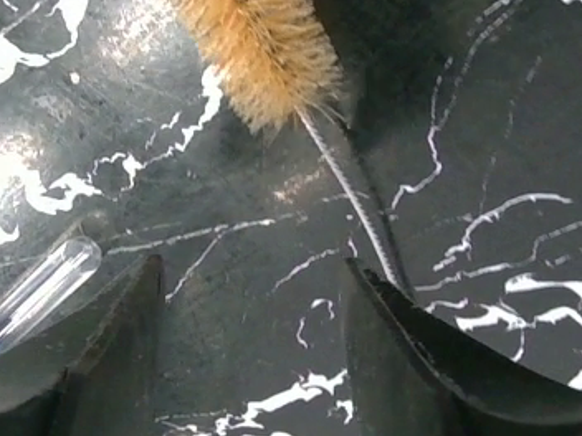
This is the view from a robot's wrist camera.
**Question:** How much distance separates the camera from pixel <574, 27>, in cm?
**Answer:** 14.0 cm

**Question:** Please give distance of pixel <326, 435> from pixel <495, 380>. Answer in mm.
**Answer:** 176 mm

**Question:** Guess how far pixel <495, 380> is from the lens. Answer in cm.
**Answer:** 7.7 cm

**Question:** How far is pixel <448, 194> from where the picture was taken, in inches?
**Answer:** 6.7 in

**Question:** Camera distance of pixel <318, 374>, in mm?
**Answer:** 221 mm

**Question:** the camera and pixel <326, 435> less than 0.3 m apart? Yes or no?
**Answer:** Yes

